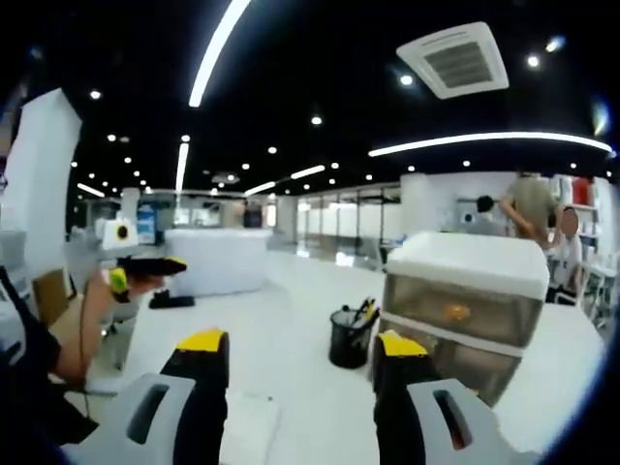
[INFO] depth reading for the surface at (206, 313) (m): 0.54
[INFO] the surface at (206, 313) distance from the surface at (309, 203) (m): 5.14
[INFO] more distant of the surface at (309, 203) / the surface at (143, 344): surface at (309, 203)
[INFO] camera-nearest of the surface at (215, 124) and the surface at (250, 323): surface at (250, 323)
